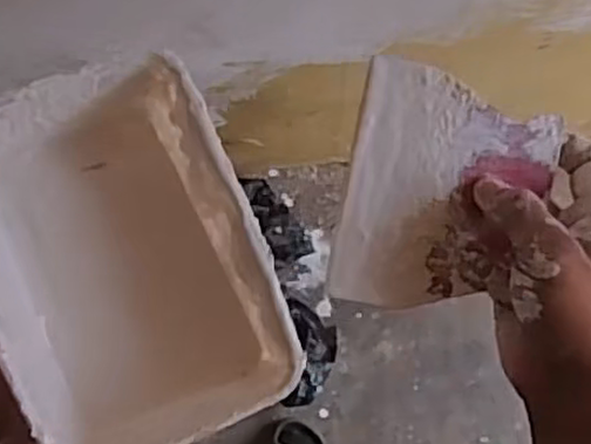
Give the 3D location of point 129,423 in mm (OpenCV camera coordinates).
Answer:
(-86, 105, 406)

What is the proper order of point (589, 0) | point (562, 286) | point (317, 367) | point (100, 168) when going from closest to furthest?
point (562, 286) → point (100, 168) → point (589, 0) → point (317, 367)

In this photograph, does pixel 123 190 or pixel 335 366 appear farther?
pixel 335 366

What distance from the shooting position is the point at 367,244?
0.400m

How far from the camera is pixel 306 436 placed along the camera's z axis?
1.262m

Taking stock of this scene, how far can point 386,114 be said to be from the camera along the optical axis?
1.332 feet

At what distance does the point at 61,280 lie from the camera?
1.292 ft

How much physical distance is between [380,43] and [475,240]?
412 mm

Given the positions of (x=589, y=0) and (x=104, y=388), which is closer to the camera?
(x=104, y=388)

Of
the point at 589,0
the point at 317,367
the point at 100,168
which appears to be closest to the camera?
the point at 100,168

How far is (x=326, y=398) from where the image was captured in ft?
4.213

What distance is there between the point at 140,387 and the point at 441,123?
0.209 meters

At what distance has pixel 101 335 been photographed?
15.94 inches

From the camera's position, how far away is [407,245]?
1.330ft

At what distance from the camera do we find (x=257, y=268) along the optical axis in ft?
1.211

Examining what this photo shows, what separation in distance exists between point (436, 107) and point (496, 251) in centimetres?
8.0

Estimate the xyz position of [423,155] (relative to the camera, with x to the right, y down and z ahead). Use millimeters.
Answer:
(66, -34, 408)

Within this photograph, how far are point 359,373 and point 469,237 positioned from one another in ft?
3.051

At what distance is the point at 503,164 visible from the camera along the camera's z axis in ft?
1.366

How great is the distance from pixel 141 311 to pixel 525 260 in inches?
7.79

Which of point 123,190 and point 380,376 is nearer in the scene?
point 123,190

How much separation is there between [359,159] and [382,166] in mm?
13

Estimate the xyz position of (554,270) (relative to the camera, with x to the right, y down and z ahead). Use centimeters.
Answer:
(11.9, 2.2, 36.5)
